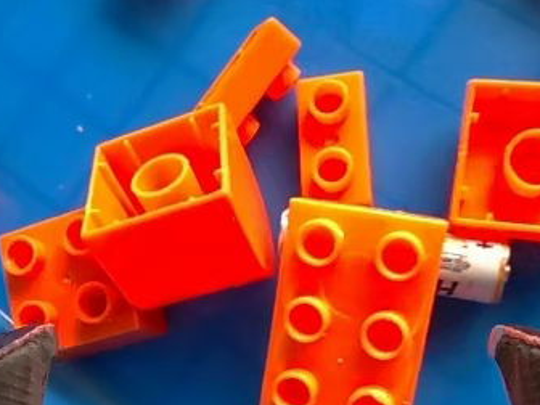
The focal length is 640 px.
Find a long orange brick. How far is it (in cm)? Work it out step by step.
Location: (339, 352)
Endpoints: (270, 341), (420, 369)
Size in the image = √((420 − 270)² + (369 − 341)²) = 153 px
Real size ≈ 3.0 cm
Depth = focal length × real size ÷ size in the image = 640 × 3.0 ÷ 153 = 12.5 cm
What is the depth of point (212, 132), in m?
0.138
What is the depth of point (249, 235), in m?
0.133
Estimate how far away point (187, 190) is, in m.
0.131
